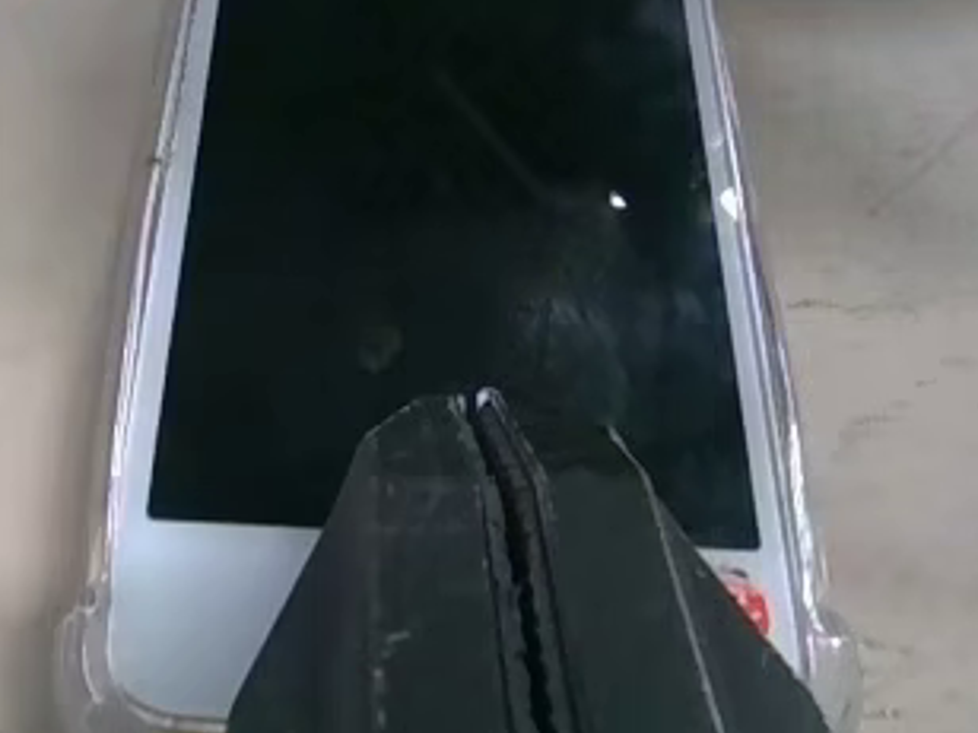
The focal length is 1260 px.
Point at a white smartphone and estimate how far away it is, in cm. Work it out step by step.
Location: (452, 134)
Edges: (140, 259), (744, 201)
Span in pixels = √((744 - 140)² + (259 - 201)²) = 607 px
Physical span ≈ 6.0 cm
Distance = focal length · physical span / span in pixels = 1260 · 6.0 / 607 = 12.5 cm
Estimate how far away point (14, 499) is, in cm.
11.2
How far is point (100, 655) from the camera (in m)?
0.100
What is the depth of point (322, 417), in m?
0.109
